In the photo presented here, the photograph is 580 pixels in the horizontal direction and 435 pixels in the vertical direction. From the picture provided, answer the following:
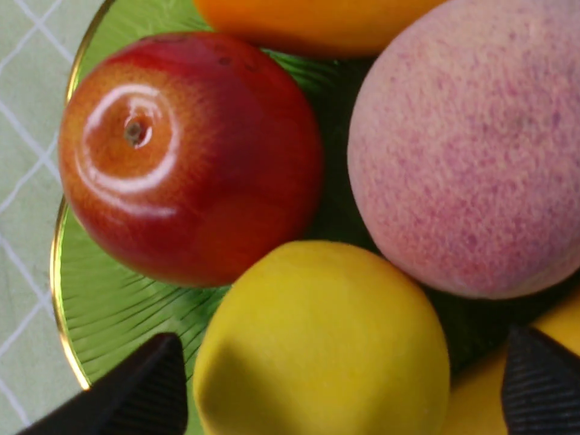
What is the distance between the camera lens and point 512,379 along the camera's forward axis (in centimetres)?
10.9

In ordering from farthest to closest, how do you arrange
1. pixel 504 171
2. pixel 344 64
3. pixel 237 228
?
1. pixel 344 64
2. pixel 237 228
3. pixel 504 171

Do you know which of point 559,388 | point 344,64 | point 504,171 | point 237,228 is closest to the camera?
point 559,388

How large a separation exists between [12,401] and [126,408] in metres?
0.186

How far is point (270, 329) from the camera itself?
0.120 meters

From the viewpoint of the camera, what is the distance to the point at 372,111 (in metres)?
0.132

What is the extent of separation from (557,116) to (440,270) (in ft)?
0.136

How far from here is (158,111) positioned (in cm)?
14.7

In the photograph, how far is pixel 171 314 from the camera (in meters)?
0.208

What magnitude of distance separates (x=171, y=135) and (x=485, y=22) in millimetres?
80

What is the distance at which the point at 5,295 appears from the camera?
255 millimetres

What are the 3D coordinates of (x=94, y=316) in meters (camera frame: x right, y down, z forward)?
(-0.068, 0.035, 0.197)

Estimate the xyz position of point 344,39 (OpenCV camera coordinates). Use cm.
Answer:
(1.6, -5.3, 16.5)

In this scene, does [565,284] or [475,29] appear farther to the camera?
[565,284]

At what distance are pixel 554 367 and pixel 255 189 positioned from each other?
0.279ft

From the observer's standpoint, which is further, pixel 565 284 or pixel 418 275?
pixel 565 284

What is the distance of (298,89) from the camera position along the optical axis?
166 mm

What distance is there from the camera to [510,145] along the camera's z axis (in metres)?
0.111

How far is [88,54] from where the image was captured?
0.672 feet

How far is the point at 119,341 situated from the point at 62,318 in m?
0.020

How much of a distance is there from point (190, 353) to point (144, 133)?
0.094 m

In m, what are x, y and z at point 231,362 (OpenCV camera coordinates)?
(-0.013, 0.032, 0.123)

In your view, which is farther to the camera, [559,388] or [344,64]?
[344,64]
